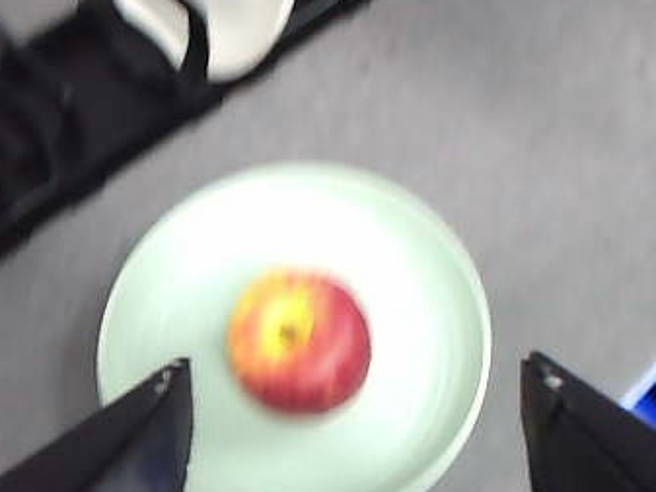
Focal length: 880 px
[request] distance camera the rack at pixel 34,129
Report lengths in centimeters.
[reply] about 52.6 centimeters
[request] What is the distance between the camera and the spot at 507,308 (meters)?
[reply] about 0.494 meters
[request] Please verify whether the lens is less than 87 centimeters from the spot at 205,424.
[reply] yes
